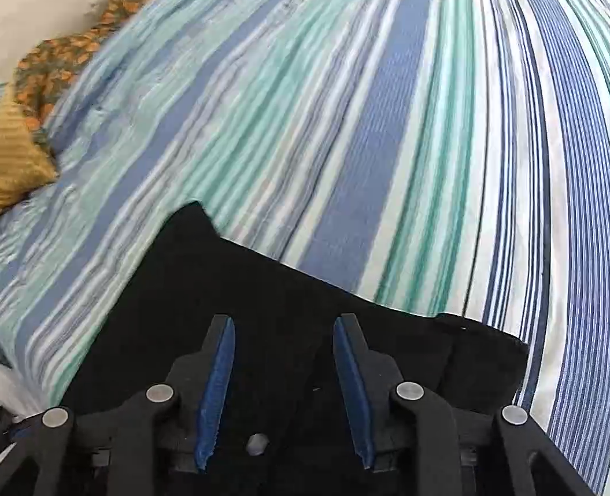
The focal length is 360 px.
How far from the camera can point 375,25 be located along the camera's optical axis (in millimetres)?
393

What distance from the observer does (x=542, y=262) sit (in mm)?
197

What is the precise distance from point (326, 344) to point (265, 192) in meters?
0.164

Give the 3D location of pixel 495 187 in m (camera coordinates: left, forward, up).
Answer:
(-0.145, 0.237, 0.044)

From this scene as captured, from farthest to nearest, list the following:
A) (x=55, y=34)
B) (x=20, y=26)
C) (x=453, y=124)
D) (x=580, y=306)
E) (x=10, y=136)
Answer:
(x=55, y=34)
(x=20, y=26)
(x=10, y=136)
(x=453, y=124)
(x=580, y=306)

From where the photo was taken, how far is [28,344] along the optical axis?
1.047 feet

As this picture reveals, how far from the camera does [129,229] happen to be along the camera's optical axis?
36.6 cm

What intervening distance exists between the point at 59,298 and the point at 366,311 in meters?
0.356

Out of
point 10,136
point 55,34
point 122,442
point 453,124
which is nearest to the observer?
point 122,442

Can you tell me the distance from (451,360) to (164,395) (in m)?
0.150

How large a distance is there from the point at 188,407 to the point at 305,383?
133 millimetres

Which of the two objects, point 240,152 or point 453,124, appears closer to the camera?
point 453,124

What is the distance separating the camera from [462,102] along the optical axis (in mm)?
284

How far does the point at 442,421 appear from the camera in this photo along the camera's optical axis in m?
0.067

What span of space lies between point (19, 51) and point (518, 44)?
3.898 ft

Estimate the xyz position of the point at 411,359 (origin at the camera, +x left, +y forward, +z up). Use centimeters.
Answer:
(-5.8, 18.0, -6.1)

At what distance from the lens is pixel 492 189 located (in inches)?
9.32

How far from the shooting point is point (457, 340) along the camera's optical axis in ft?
0.575

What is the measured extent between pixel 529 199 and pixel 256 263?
20.8 centimetres

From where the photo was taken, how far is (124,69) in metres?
0.644

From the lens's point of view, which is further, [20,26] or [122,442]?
[20,26]

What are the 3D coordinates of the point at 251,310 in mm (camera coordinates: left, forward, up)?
(36, 234, -42)

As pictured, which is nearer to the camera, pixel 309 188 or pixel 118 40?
pixel 309 188
